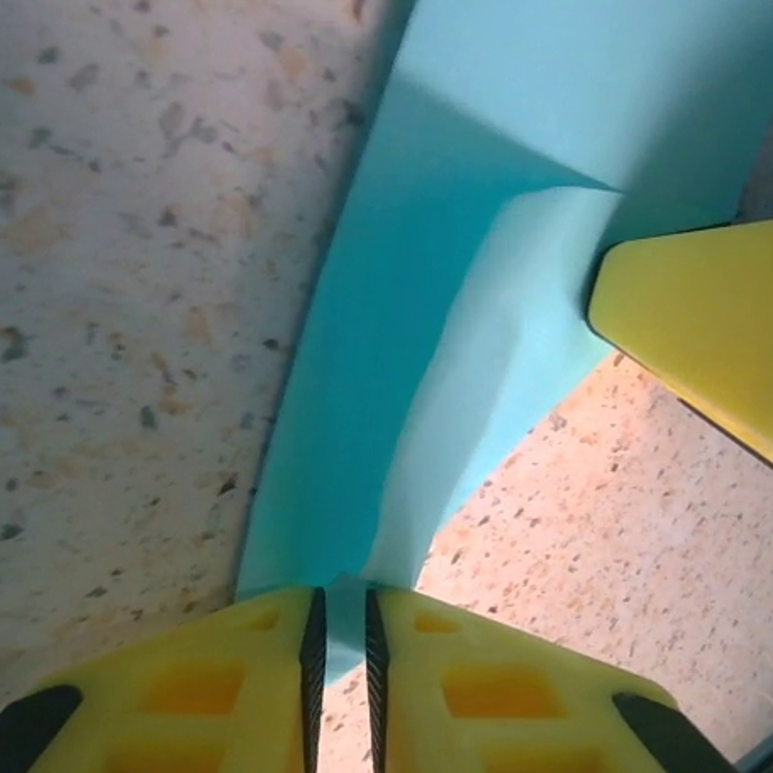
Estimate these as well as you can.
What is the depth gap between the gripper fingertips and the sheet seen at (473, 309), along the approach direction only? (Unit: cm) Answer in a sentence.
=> The sheet seen at (473, 309) is 2.7 centimetres ahead.
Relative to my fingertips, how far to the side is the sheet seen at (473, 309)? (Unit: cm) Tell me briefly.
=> 1.9 centimetres right.
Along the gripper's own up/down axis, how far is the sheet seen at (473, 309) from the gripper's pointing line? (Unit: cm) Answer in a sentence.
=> I'd say 3.6 centimetres up.
